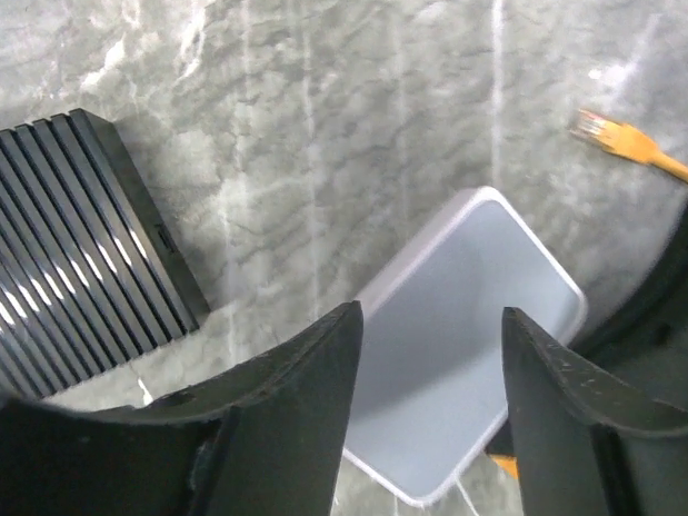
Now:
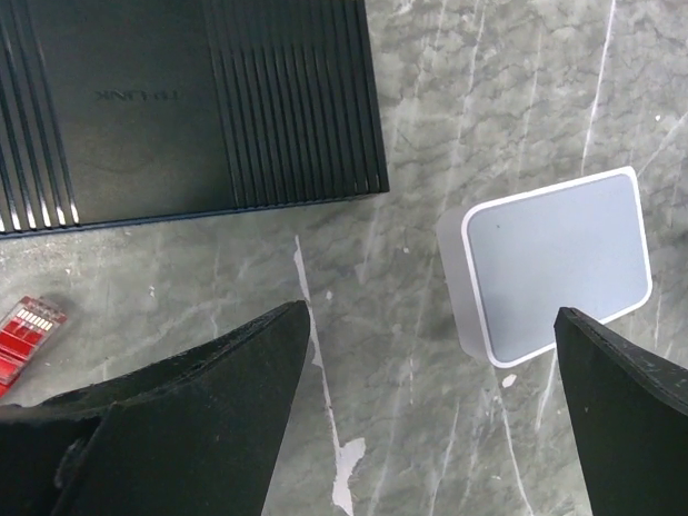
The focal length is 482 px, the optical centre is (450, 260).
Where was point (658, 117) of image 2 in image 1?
[595, 73]
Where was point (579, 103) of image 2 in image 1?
[474, 98]
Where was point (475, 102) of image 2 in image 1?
[324, 149]
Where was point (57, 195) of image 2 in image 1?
out of view
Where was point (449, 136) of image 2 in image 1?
[299, 202]
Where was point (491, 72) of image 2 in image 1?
[337, 103]
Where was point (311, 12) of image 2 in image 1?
[11, 156]
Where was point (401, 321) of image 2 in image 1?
hidden
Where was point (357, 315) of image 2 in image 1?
hidden
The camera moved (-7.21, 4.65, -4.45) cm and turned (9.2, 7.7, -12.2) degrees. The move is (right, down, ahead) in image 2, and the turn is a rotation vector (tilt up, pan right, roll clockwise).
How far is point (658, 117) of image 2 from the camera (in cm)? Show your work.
In image 1: (595, 73)
Lens distortion: small
Corrected for the turn = (595, 73) rotated by (-9.2, -7.7, 12.2) degrees = (548, 187)
Shift in x = 548 - 658 = -110 px
Pixels from centre = 548 - 450 = 98 px
Depth = (focal length * move right - pixels from centre * move ahead) / shift = (482 * (-7.21) - 98 * (-4.45)) / (-110) = (-3475.22 - (-436.1)) / (-110) = -3039.12 / (-110) = 27.6 cm
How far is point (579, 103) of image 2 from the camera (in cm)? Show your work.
In image 1: (474, 98)
Lens distortion: small
Corrected for the turn = (474, 98) rotated by (-9.2, -7.7, 12.2) degrees = (434, 182)
Shift in x = 434 - 579 = -145 px
Pixels from centre = 434 - 450 = -16 px
Depth = (focal length * move right - pixels from centre * move ahead) / shift = (482 * (-7.21) - (-16) * (-4.45)) / (-145) = (-3475.22 - 71.2) / (-145) = -3546.42 / (-145) = 24.5 cm
